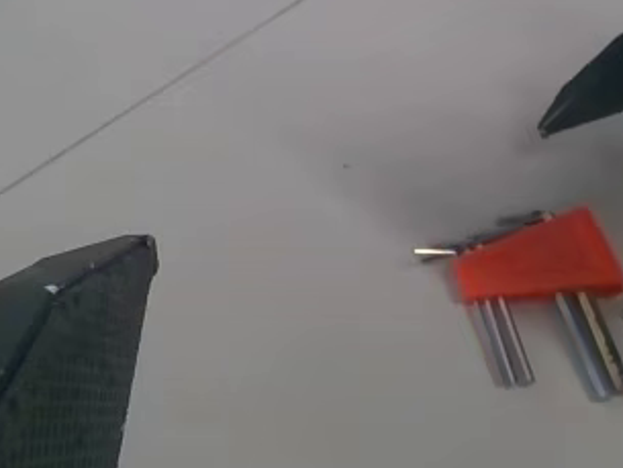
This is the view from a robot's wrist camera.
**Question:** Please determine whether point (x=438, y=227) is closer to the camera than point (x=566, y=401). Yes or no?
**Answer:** No

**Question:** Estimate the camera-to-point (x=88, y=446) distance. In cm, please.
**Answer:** 8.1

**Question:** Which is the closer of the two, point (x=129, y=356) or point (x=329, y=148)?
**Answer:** point (x=129, y=356)

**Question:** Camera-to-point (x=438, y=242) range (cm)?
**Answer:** 26.3

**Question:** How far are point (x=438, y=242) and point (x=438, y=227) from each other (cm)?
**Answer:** 0.6

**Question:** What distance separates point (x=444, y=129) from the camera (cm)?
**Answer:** 29.3

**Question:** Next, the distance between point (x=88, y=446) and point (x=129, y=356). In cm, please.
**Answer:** 1.4

